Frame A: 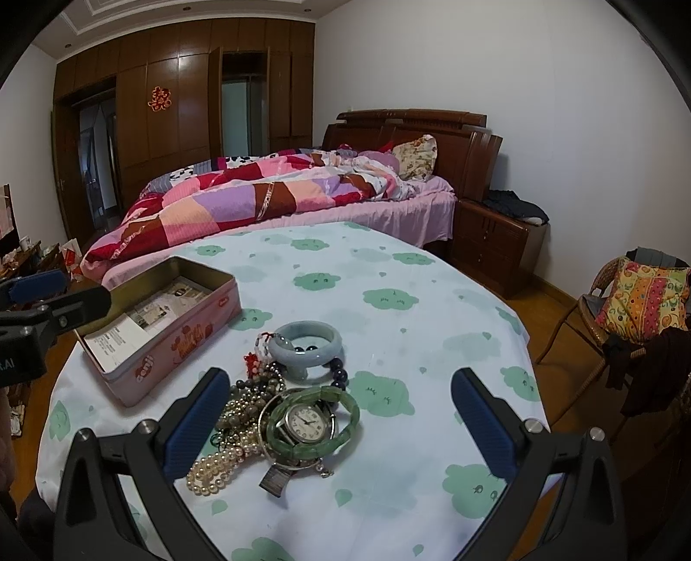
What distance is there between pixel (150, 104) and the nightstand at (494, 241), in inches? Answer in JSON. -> {"estimate_in": 146.8}
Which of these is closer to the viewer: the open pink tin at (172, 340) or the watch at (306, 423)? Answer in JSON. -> {"estimate": "watch"}
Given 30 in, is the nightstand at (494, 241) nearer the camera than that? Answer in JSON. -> {"estimate": false}
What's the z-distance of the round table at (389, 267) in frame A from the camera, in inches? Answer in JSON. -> {"estimate_in": 16.4}
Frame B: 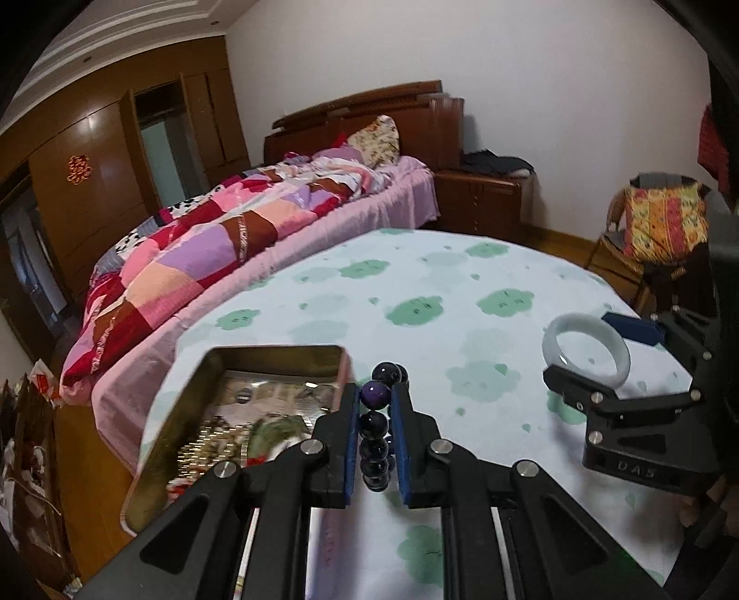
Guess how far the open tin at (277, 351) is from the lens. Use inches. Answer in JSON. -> {"estimate_in": 9.9}
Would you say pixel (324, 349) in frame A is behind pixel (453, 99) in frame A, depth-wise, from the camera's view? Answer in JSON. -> {"estimate": false}
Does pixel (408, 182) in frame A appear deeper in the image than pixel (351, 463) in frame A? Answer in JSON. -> {"estimate": true}
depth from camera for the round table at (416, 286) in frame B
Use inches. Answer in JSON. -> {"estimate_in": 14.2}
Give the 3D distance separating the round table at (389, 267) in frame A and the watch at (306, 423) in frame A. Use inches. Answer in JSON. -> {"estimate_in": 11.4}
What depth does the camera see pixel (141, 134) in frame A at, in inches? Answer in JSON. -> {"estimate_in": 82.6}
